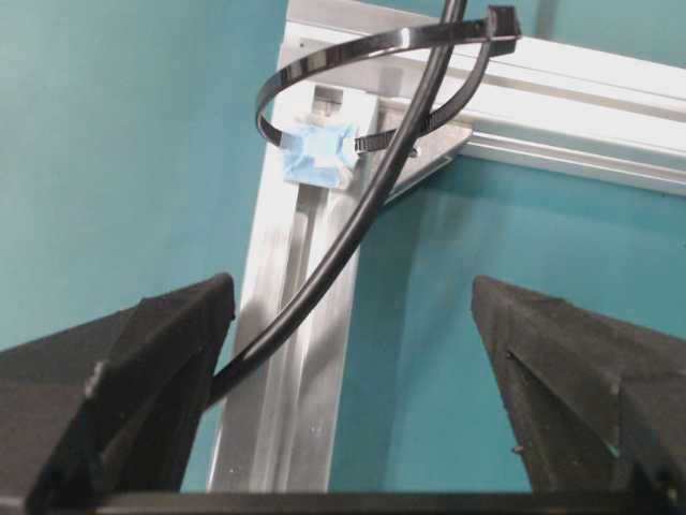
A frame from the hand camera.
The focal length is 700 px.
Of the two, point x=671, y=417 and point x=389, y=167, which one is farther back? Point x=389, y=167
What's the depth to point x=522, y=438? Report lengths in cm. 12.6 cm
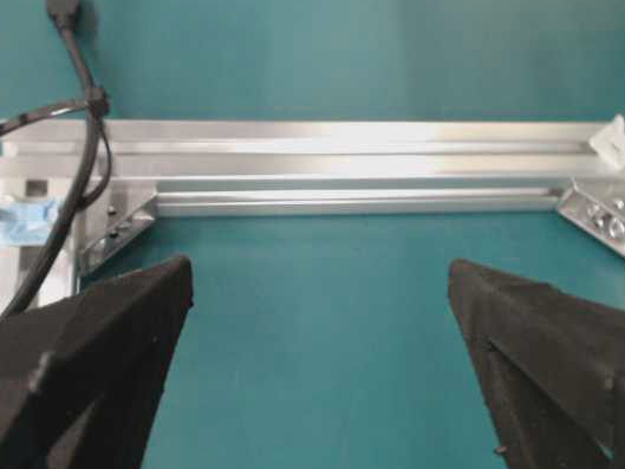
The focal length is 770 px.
What's the depth to point x=447, y=199? Report lengths in cm. 33.8 cm
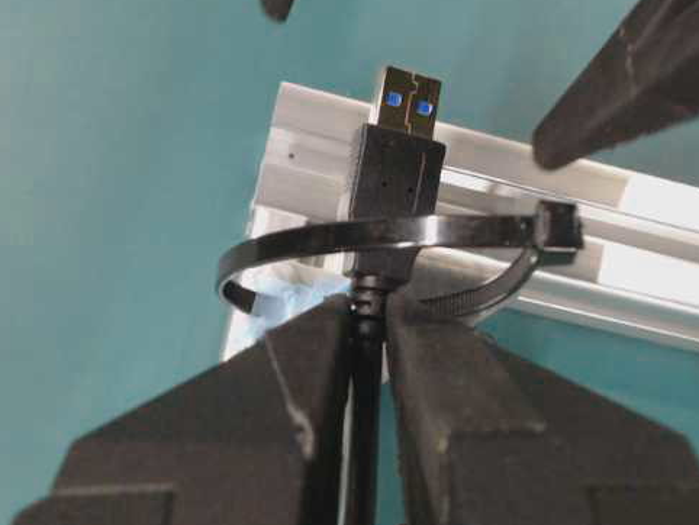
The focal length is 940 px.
What's the depth to point x=67, y=370? Report lengths in cm. 19.8 cm
